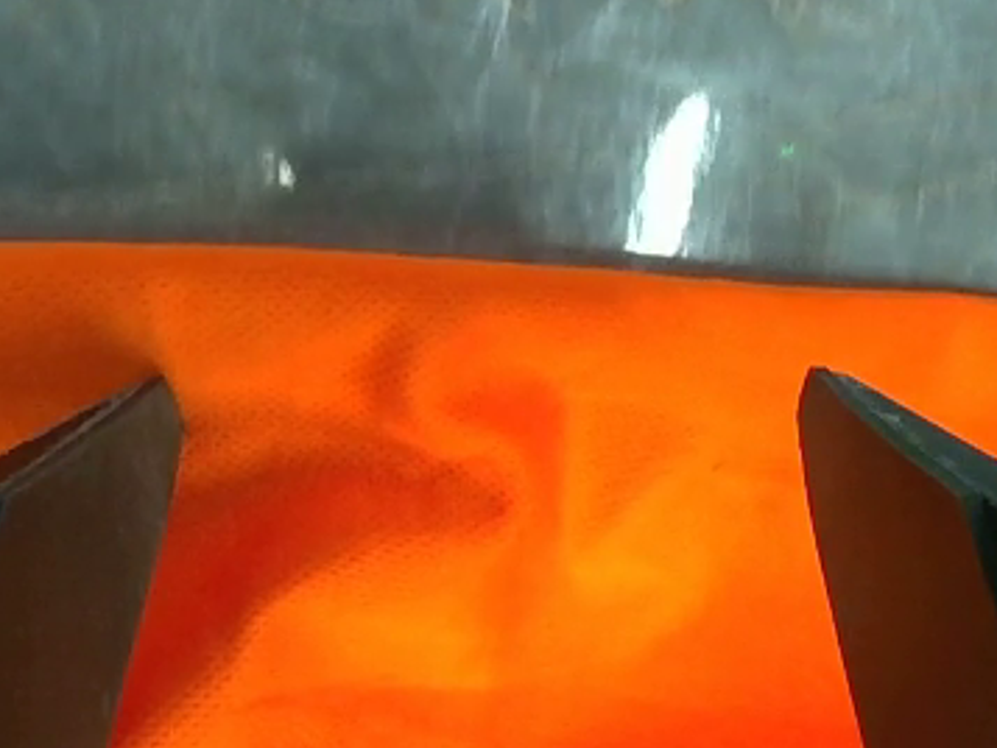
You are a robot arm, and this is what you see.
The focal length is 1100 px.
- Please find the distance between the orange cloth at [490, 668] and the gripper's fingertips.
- 0.054 m.
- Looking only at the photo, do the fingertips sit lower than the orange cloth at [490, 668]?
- No.
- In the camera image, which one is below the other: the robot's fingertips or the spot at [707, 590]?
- The spot at [707, 590].
